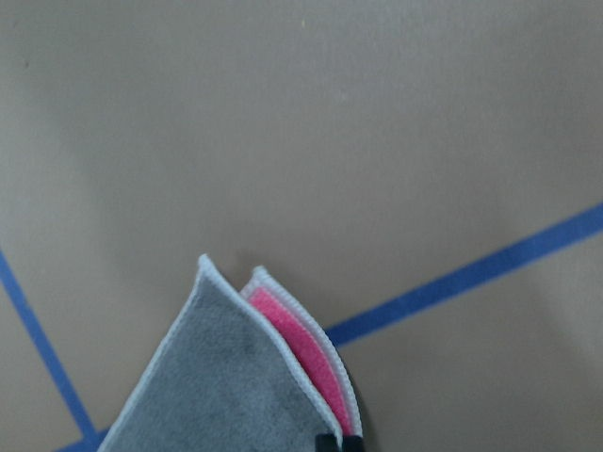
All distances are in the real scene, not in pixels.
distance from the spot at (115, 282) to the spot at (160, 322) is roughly 1.2 in
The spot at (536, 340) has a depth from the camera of 7.1 in.
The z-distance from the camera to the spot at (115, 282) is 8.8 in.
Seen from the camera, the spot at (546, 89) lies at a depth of 6.6 in.
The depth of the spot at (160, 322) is 8.7 in.
